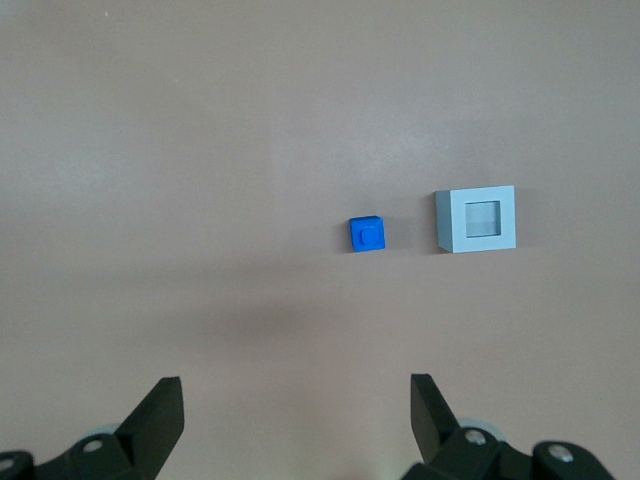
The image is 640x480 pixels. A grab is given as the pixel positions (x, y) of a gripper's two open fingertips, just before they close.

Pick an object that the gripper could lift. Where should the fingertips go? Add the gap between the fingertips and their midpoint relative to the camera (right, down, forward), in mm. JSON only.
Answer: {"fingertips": [[345, 234], [388, 232]], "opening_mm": 66, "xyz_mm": [64, -10, 591]}

